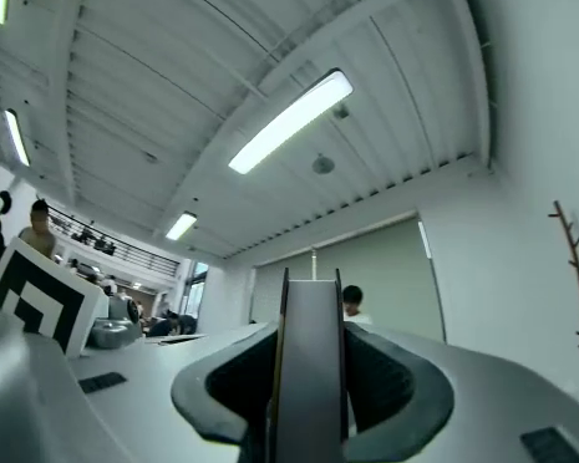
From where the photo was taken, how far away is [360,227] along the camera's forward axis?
254.2 centimetres

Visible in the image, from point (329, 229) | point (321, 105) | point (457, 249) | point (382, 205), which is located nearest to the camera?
point (321, 105)

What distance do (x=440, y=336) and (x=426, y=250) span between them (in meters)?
1.018

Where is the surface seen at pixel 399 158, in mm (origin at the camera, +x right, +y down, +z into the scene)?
(1291, -878, 1939)

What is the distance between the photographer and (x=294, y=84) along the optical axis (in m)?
1.320

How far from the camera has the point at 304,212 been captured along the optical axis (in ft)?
9.598

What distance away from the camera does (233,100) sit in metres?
1.440

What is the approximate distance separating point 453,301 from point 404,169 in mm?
1668

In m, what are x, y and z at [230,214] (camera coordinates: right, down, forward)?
(-0.968, -0.275, 3.079)

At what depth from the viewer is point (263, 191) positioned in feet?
8.277

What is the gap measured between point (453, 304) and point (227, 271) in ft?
14.942

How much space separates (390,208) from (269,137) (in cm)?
183.0

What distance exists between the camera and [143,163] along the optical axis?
2095 millimetres

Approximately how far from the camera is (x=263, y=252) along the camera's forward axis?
12.734 ft

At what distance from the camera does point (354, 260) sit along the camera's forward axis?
2664 millimetres

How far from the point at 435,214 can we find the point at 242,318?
12.363 feet

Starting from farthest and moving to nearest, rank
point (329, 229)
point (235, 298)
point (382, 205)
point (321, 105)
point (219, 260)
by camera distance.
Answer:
1. point (219, 260)
2. point (235, 298)
3. point (329, 229)
4. point (382, 205)
5. point (321, 105)

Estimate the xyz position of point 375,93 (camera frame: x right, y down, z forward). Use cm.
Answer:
(73.0, -122.3, 133.6)

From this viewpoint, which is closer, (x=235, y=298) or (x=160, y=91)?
(x=160, y=91)

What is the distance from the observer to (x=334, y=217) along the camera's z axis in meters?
2.917

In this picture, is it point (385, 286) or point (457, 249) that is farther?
point (385, 286)

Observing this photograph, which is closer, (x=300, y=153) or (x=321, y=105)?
(x=321, y=105)

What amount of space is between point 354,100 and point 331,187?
1.154 meters
